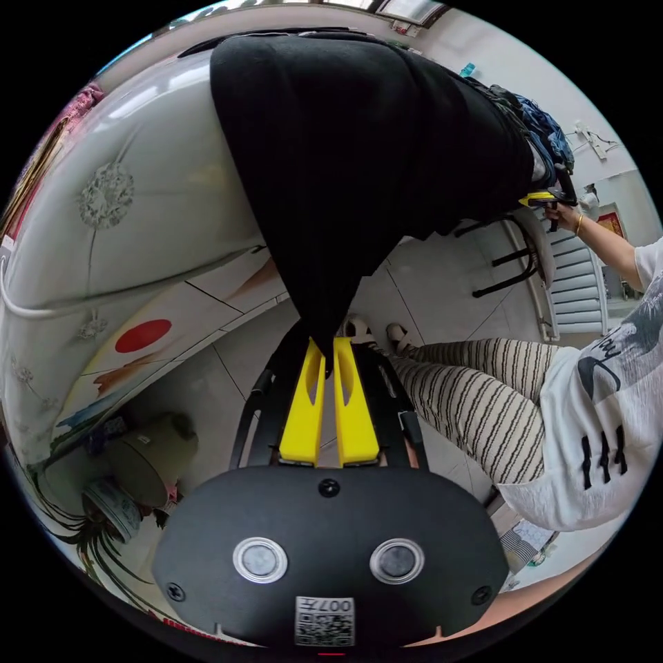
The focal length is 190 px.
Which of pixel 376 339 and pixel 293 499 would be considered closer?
pixel 293 499

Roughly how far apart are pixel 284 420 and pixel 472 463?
158.1 cm

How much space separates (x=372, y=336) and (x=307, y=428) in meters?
0.757

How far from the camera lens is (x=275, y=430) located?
0.067 m

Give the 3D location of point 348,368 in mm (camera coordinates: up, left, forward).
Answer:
(-16, -7, 100)

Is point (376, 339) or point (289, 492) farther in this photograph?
point (376, 339)

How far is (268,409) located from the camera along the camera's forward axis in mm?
74

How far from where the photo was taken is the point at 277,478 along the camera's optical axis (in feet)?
0.152

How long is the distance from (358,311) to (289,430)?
815 mm

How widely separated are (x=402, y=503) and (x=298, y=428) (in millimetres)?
45

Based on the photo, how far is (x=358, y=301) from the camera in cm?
85.8

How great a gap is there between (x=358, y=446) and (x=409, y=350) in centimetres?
77.6

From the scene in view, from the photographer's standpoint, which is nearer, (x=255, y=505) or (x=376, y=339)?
(x=255, y=505)

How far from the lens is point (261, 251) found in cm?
20.3

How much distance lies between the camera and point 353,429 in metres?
0.070

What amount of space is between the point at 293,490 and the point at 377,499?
0.023 m

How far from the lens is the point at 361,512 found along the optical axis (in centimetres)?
3.9

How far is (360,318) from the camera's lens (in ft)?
2.751

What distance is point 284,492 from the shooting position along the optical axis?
43mm

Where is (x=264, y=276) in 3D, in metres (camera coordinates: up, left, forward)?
(0.097, 0.111, 0.288)

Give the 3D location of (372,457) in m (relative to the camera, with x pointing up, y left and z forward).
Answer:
(-0.043, -0.013, 0.062)
